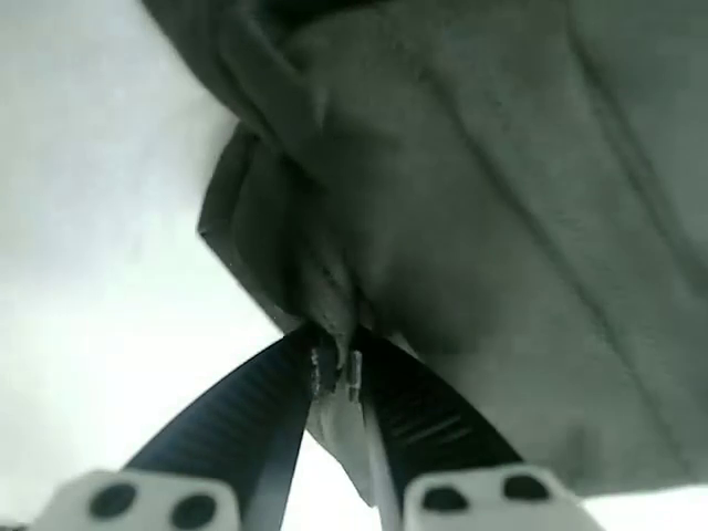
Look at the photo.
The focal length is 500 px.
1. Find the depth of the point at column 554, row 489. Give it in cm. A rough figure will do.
Approximately 7 centimetres.
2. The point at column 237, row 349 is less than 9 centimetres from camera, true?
No.
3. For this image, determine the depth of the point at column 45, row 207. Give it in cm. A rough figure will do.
Approximately 13 centimetres.
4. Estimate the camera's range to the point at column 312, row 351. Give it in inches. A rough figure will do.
Approximately 5 inches.
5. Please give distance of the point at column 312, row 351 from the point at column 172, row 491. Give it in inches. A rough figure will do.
Approximately 2 inches.
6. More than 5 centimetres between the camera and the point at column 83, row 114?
Yes.
